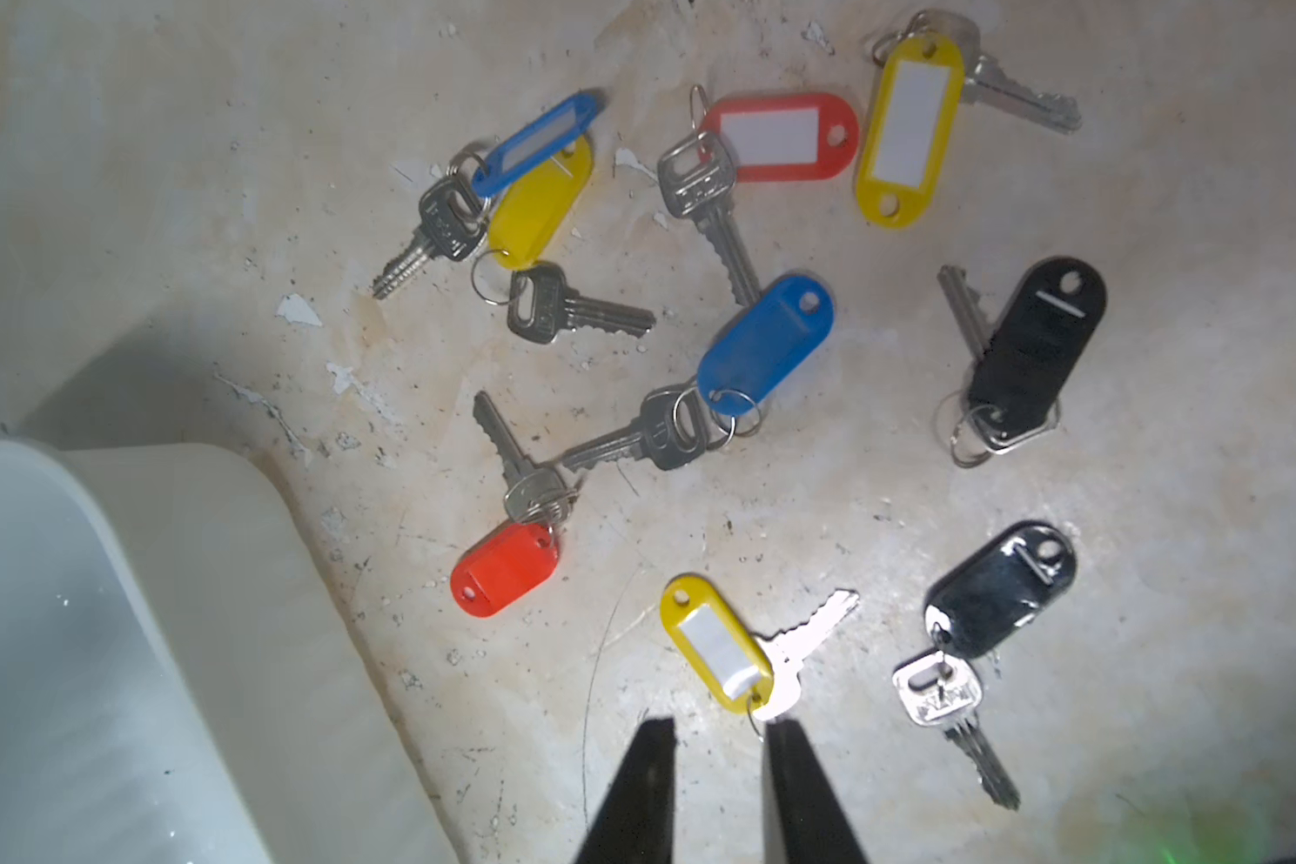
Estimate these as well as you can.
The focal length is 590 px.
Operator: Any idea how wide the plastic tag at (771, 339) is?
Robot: Roughly 2.2 centimetres
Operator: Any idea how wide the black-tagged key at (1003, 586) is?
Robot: Roughly 2.5 centimetres
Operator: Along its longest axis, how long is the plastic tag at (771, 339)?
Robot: Roughly 4.8 centimetres
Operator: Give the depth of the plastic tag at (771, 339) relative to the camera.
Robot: Roughly 18.2 centimetres
